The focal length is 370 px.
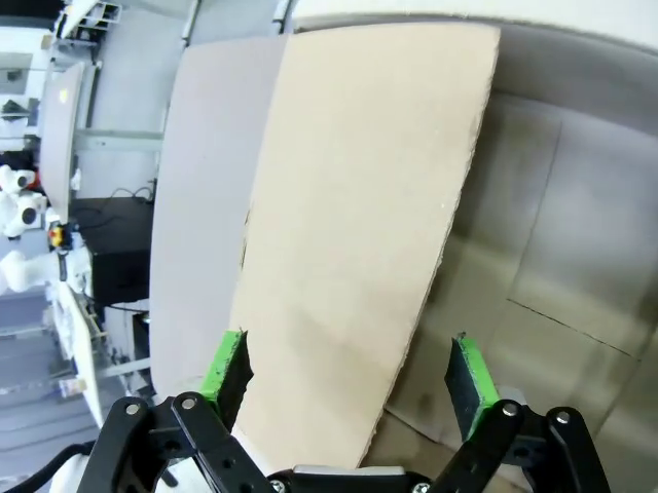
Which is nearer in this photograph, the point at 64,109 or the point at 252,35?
the point at 64,109

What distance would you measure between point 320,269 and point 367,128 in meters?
0.061

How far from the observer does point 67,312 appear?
1529 millimetres

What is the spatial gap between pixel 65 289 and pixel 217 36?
1.650m

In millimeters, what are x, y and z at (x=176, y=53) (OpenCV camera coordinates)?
(-1056, -1375, 2175)

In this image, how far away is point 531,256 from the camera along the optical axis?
0.196 meters

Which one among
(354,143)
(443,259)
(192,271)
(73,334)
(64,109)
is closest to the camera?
(354,143)

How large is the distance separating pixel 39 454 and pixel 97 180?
286.2 cm

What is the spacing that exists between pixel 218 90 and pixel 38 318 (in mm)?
5319

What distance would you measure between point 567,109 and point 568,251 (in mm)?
82

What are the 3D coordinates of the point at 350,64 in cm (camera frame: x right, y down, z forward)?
(0.9, -7.7, 13.9)

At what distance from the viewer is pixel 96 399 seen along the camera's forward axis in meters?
1.379

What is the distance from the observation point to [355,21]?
144 millimetres

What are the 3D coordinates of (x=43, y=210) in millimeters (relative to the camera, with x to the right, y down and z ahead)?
(-1118, -166, 1151)

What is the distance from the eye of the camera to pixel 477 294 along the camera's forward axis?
0.221m

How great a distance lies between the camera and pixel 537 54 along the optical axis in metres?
0.120

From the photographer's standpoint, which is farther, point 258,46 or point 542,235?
point 258,46

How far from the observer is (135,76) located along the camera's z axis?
8.726 feet

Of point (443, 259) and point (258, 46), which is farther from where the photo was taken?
point (258, 46)

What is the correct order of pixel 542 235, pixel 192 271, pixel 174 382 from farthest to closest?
pixel 174 382 → pixel 192 271 → pixel 542 235

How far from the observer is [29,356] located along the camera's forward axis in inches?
130.94

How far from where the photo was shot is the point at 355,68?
13.6 cm

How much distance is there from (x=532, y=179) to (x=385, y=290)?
12.7 cm
